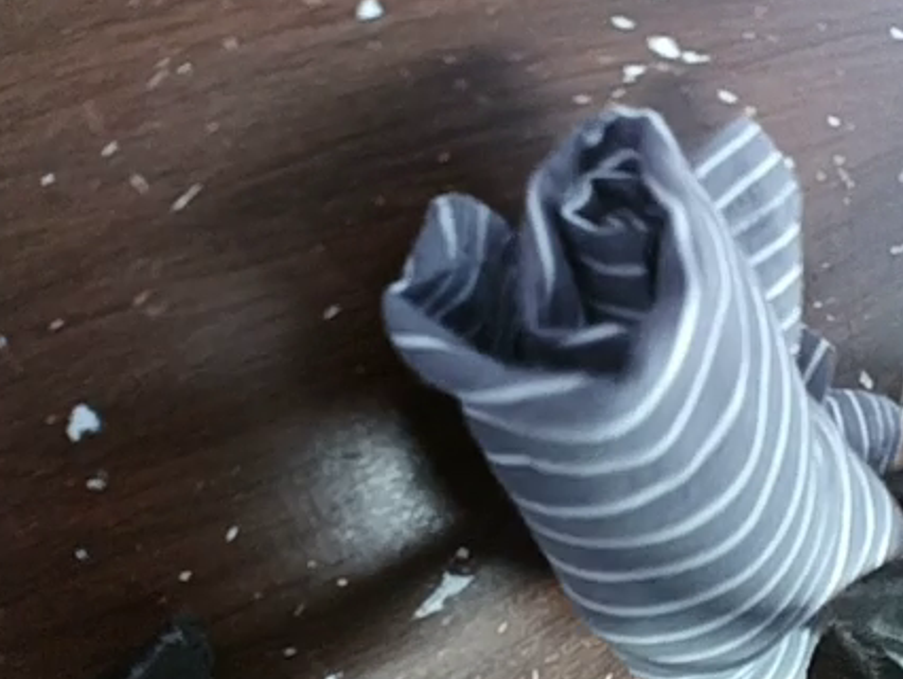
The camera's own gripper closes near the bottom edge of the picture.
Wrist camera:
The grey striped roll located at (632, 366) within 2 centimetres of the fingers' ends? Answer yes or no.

no

